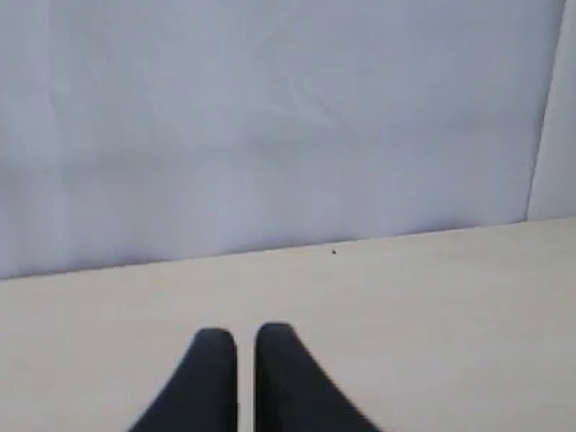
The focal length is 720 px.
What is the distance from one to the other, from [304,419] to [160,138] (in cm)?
60.7

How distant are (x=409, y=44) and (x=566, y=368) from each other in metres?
0.305

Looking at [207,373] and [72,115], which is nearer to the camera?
[207,373]

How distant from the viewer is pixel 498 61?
26.53 inches

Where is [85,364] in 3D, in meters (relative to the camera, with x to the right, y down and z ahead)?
(-0.161, 0.118, 0.558)

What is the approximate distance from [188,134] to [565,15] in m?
0.350

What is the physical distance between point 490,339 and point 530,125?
0.240 m

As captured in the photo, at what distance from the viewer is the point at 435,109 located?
27.16 inches

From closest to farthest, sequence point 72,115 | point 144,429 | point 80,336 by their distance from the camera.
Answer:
point 144,429 < point 80,336 < point 72,115

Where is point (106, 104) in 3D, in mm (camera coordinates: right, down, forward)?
(-167, -104, 650)

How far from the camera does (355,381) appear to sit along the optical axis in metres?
0.521

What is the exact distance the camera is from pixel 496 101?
2.268ft

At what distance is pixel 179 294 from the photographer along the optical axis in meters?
0.655

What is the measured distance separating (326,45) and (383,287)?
0.222m

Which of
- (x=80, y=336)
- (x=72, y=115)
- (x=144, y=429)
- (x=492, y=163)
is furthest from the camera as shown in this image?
(x=492, y=163)

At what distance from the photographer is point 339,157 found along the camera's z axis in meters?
0.702

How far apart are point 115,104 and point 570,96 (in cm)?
41.9

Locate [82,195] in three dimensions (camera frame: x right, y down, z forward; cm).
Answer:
(-20.1, -2.0, 68.7)

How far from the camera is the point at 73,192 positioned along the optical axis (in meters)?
0.684

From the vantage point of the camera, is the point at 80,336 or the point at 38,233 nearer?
the point at 80,336

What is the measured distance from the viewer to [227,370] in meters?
0.099

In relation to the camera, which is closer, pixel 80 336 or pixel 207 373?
pixel 207 373

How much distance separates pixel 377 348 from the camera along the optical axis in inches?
21.99
